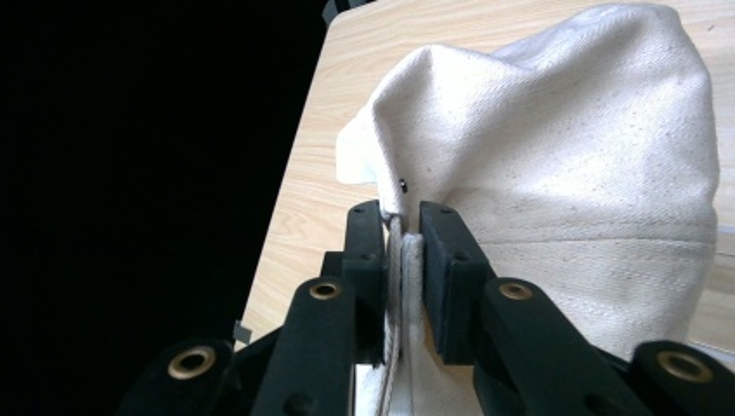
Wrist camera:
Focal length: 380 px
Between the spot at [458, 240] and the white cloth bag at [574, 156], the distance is 106 mm.
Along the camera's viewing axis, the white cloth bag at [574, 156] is 161 mm out.
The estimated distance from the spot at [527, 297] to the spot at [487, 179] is 104 mm.
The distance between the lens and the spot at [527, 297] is 71 mm.
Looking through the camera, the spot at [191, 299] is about 1060 mm away.
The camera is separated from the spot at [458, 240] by 86 mm.
